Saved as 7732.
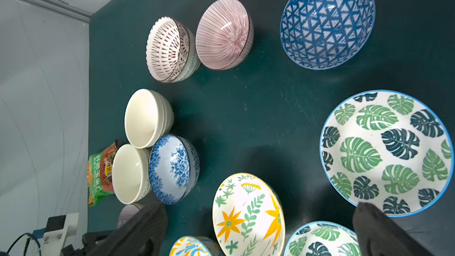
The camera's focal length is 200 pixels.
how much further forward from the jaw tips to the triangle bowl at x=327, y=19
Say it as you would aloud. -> Twenty-five centimetres.
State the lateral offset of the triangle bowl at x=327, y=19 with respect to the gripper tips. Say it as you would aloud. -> Right eleven centimetres.
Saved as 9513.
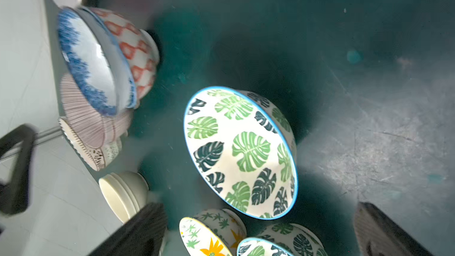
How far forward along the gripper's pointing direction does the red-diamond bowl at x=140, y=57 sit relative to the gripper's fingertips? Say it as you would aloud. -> Seventeen centimetres.
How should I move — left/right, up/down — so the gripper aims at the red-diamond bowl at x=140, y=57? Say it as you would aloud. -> Left thirteen centimetres; up three centimetres.
